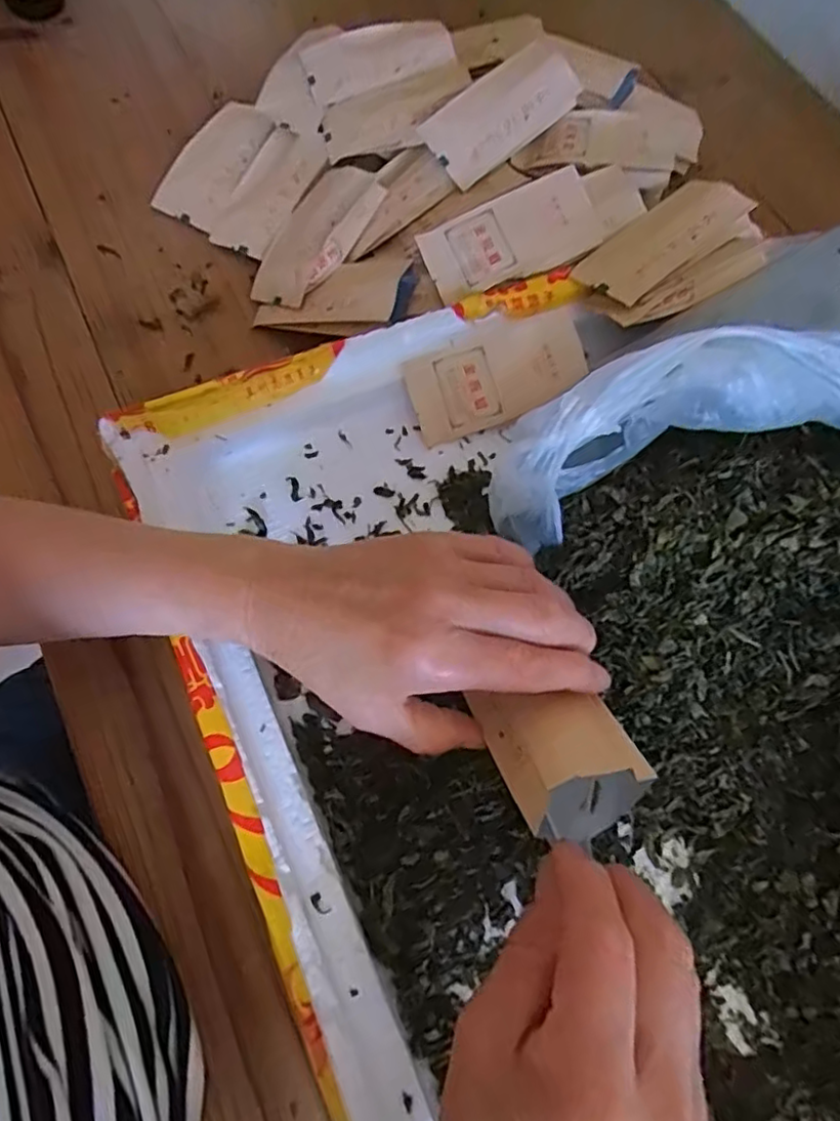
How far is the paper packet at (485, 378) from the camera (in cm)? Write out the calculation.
Edge pixels: (410, 401), (581, 343)
Physical size: about 11.0 cm
Size in the image = sqrt((581 - 410)^2 + (401 - 343)^2) = 181 px
Focal length: about 630 px
Distance = focal length * physical size / size in the image = 630 * 11.0 / 181 = 38.3 cm
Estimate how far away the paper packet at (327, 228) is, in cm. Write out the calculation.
Edge pixels: (365, 170), (269, 304)
Physical size: about 11.2 cm
Size in the image = sqrt((365 - 269)^2 + (304 - 170)^2) = 165 px
Distance = focal length * physical size / size in the image = 630 * 11.2 / 165 = 42.8 cm
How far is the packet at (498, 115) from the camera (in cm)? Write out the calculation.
Edge pixels: (438, 158), (566, 59)
Physical size: about 11.1 cm
Size in the image = sqrt((566 - 438)^2 + (158 - 59)^2) = 162 px
Distance = focal length * physical size / size in the image = 630 * 11.1 / 162 = 43.2 cm
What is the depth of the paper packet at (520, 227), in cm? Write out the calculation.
Edge pixels: (429, 275), (591, 203)
Physical size: about 11.2 cm
Size in the image = sqrt((591 - 429)^2 + (275 - 203)^2) = 177 px
Distance = focal length * physical size / size in the image = 630 * 11.2 / 177 = 39.9 cm
